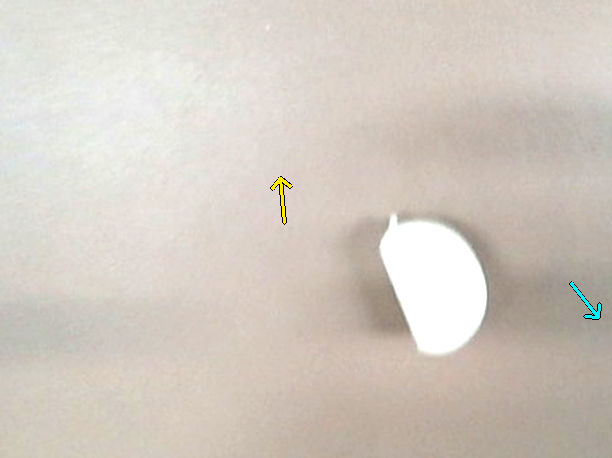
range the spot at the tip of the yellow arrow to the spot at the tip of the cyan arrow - 18.2 centimeters.
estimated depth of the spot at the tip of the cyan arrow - 35.1 centimeters.
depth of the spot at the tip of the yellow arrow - 35.0 centimeters.
